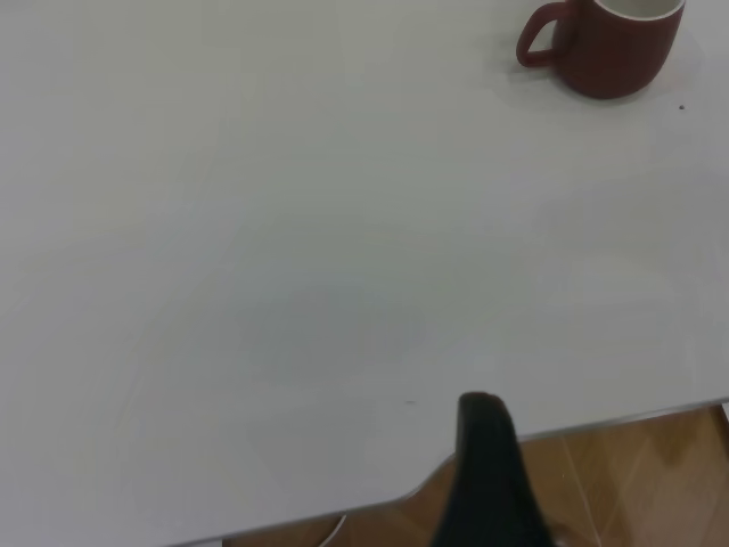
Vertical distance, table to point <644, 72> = 3.0 centimeters
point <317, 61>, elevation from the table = 0.0 centimeters
